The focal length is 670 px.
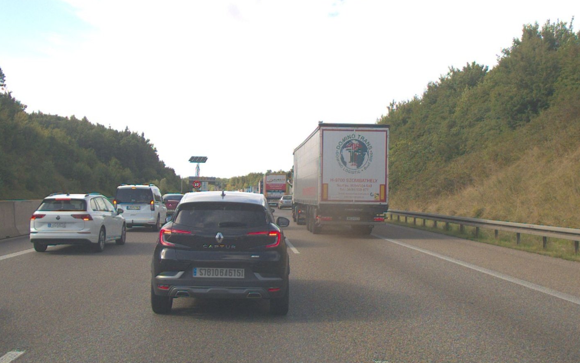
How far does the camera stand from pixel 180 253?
26.1 ft

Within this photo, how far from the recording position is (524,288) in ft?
37.9

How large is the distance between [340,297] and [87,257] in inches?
315

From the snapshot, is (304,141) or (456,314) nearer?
(456,314)

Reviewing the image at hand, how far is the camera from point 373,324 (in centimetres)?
804

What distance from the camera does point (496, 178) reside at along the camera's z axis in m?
40.9

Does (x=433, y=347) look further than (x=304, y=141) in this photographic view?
No

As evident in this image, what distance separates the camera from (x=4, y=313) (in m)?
8.41

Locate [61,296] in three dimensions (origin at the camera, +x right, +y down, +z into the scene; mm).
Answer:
(-3463, 1664, 9927)

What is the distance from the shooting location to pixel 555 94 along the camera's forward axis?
166ft

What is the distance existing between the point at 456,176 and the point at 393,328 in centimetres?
3835

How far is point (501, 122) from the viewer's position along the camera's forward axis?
55498 mm

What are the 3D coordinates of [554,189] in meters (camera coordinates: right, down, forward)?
(12.34, 0.35, 31.62)

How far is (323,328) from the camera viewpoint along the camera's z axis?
7.82 metres

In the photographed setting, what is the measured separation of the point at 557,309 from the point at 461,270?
472 centimetres

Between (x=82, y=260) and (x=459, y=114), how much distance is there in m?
52.3

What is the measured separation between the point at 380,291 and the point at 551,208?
20.4 metres

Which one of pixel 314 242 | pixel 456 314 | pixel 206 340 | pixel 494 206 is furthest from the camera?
pixel 494 206

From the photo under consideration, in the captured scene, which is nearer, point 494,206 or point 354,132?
point 354,132

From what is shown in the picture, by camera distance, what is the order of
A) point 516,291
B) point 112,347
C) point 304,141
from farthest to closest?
point 304,141
point 516,291
point 112,347

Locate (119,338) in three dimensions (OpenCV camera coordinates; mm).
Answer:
(-1852, 1618, 7125)

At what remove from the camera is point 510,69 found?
5802 centimetres

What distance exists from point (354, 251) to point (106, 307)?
1071 centimetres
